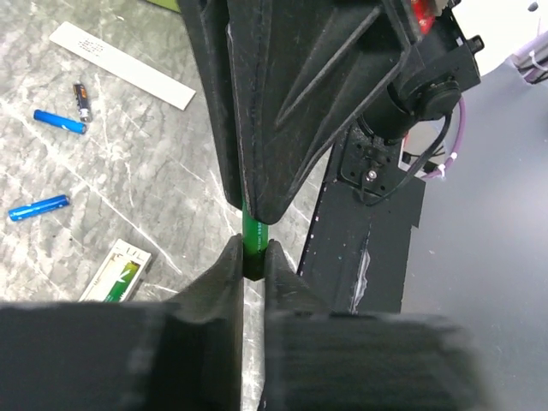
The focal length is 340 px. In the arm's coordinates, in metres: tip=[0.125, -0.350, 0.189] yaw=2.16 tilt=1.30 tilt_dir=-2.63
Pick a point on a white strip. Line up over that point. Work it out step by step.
White strip: pixel (71, 38)
Going straight down, the gripper lands at: (259, 247)
Error right in the picture ~ -0.171 m
Error up in the picture ~ 0.254 m
Picture right, in the arm's axes = (cos(yaw), sin(yaw)) = (cos(2.16), sin(2.16)) = (-0.556, 0.831)
Picture up, in the arm's axes = (-sin(yaw), cos(yaw)) = (-0.831, -0.556)
Move = error right * picture right + error up * picture up = -0.171 * (-0.556, 0.831) + 0.254 * (-0.831, -0.556) = (-0.116, -0.283) m
Target = tip + move = (0.125, -0.350) + (-0.116, -0.283) = (0.009, -0.633) m
Length of the move = sqrt((-0.116)**2 + (-0.283)**2) = 0.306 m
Lined up before the move (within 0.02 m)? 0.306 >= 0.02, so no
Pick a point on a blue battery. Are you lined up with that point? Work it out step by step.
Blue battery: pixel (56, 120)
Going straight down, the gripper lands at: (259, 247)
Error right in the picture ~ -0.160 m
Error up in the picture ~ 0.150 m
Picture right, in the arm's axes = (cos(yaw), sin(yaw)) = (cos(2.16), sin(2.16)) = (-0.556, 0.831)
Picture up, in the arm's axes = (-sin(yaw), cos(yaw)) = (-0.831, -0.556)
Move = error right * picture right + error up * picture up = -0.160 * (-0.556, 0.831) + 0.150 * (-0.831, -0.556) = (-0.036, -0.216) m
Target = tip + move = (0.125, -0.350) + (-0.036, -0.216) = (0.089, -0.566) m
Length of the move = sqrt((-0.036)**2 + (-0.216)**2) = 0.219 m
Lined up (within 0.02 m)? 0.219 >= 0.02, so no
